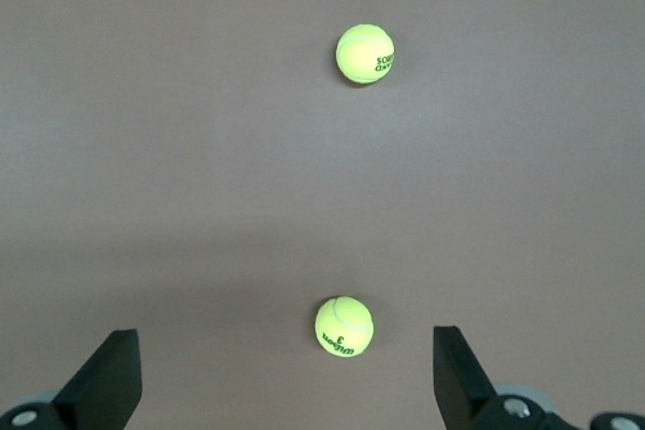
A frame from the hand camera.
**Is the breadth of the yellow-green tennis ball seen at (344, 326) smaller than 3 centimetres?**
No

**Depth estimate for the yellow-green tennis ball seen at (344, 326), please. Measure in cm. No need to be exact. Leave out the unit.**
55

